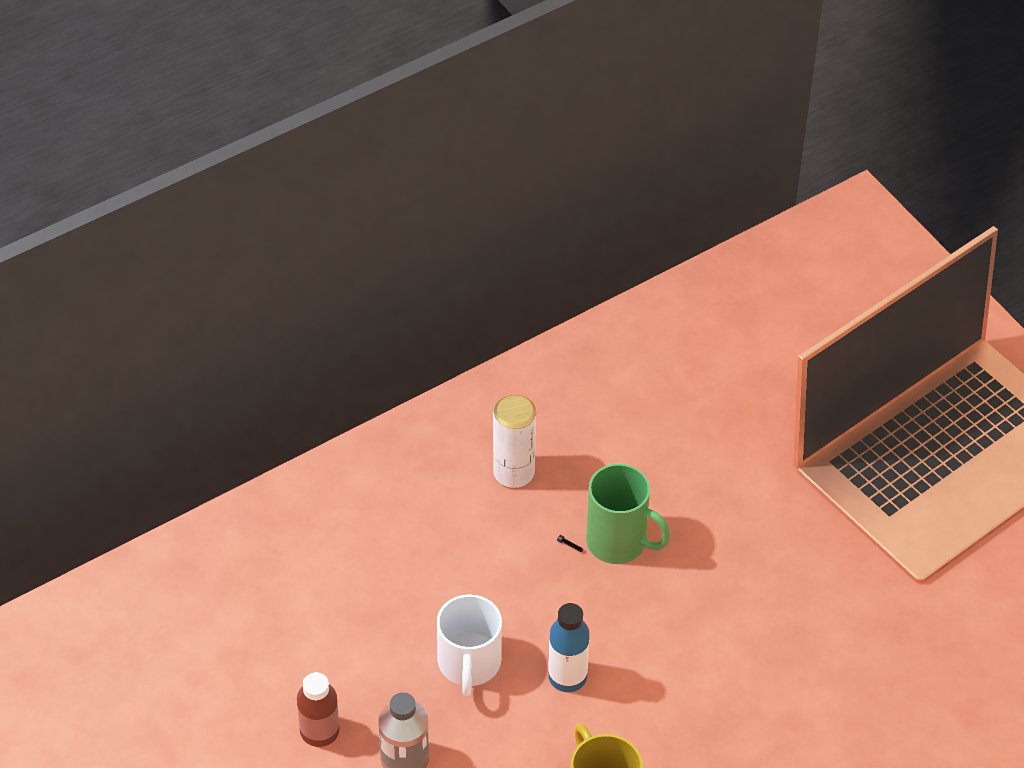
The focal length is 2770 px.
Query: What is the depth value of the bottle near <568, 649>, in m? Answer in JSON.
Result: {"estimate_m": 3.29}
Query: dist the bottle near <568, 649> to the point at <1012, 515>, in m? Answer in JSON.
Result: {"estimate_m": 0.63}
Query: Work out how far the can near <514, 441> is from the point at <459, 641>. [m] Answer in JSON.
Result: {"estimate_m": 0.26}
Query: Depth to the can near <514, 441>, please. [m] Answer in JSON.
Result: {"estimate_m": 3.47}
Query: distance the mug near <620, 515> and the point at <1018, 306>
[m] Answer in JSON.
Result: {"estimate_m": 1.42}
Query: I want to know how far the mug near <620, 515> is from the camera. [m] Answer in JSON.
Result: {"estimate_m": 3.40}
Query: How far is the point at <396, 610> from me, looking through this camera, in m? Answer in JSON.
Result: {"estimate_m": 3.43}
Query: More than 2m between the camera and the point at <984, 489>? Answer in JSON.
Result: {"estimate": true}
